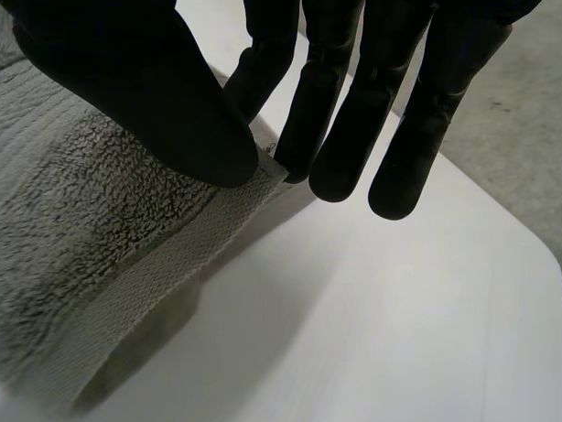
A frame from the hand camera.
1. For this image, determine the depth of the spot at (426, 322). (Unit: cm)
28.8 centimetres, roughly.
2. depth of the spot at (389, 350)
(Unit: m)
Estimated at 0.248 metres.
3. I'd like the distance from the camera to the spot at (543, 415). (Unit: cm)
I'd say 29.8 centimetres.
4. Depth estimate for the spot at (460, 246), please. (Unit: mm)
Roughly 408 millimetres.
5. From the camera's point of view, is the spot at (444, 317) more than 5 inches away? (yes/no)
Yes
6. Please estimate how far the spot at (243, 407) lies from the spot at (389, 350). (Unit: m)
My estimate is 0.118 metres.
